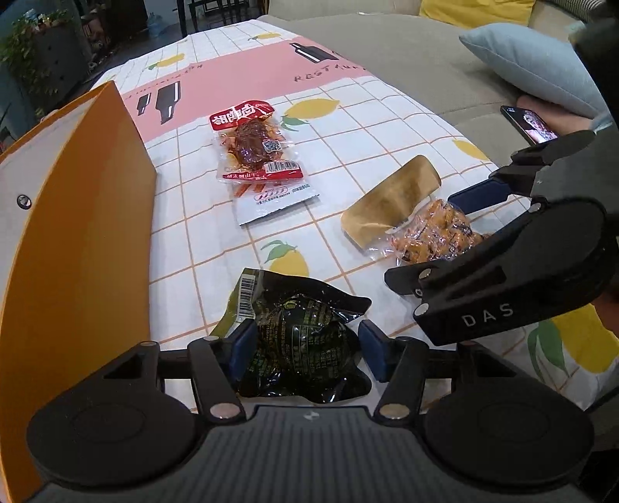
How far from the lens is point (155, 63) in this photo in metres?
0.518

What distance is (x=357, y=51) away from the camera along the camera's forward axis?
0.421 m

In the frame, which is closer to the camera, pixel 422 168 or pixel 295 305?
pixel 295 305

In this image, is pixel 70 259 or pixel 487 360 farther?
pixel 70 259

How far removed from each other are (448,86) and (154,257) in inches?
17.11

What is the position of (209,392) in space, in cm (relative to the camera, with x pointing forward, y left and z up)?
(6.7, 2.7, -3.5)

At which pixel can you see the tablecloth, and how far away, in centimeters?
(386, 127), 26.4 centimeters

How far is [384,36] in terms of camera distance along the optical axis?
0.480 m

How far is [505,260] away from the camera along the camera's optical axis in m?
0.082

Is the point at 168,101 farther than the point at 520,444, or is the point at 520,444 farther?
the point at 168,101

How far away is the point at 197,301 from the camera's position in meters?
0.178

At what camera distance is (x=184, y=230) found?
211mm

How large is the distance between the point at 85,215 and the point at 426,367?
0.557 feet

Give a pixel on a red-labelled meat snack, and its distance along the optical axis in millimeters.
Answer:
(255, 150), 227 millimeters

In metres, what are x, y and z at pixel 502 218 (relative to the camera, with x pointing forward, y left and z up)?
(0.198, -0.155, 0.034)

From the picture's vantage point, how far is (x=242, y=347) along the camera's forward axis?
0.356 ft

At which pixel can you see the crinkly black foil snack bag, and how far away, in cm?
(301, 344), 13.3 cm

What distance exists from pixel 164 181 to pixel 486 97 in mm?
444

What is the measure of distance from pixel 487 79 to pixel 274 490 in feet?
1.865

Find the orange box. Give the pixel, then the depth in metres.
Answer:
(89, 217), 0.121 metres

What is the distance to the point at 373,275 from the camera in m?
0.180
